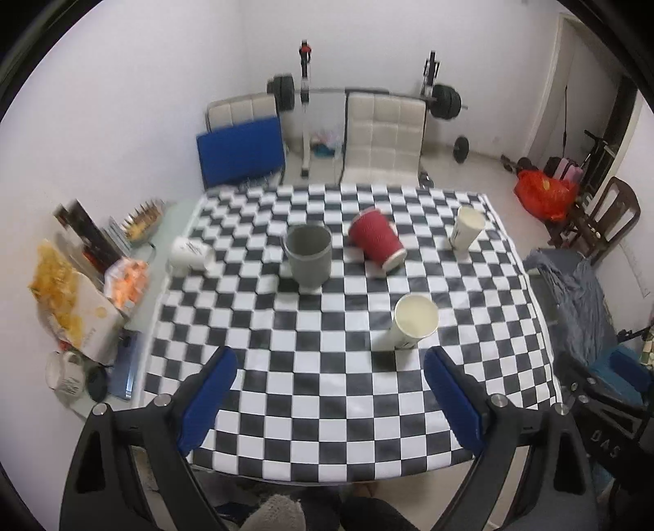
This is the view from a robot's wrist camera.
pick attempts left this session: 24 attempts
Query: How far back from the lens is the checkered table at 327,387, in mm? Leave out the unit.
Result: 405
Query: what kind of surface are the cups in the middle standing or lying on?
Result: they're on a table with a black and white checkered top.
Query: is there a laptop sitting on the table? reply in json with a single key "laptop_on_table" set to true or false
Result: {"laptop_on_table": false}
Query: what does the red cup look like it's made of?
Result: paper or cardboard
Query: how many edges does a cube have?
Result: a cube has 12 edges.
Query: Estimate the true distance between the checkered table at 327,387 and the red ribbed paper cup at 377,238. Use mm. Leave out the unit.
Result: 304
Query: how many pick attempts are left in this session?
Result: there are 24 attempts left.
